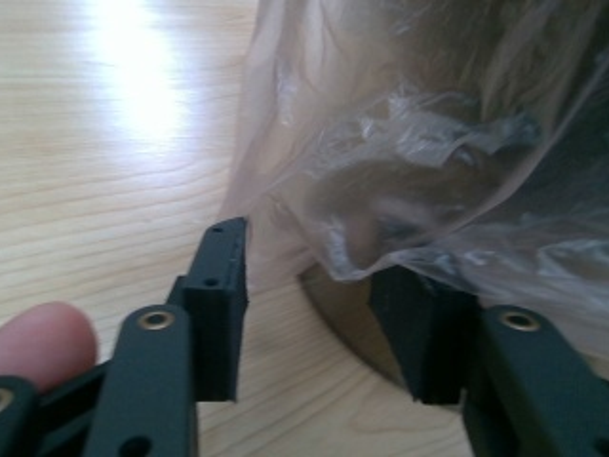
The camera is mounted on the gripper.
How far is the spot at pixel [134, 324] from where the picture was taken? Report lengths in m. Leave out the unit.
0.067
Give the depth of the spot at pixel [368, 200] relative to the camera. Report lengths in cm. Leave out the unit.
8.9
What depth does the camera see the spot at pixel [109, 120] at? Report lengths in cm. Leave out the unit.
19.8
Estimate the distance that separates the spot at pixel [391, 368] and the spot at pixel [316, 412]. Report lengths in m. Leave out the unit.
0.030
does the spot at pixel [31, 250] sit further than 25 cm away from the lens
No.
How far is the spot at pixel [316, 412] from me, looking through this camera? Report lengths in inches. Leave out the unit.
5.3
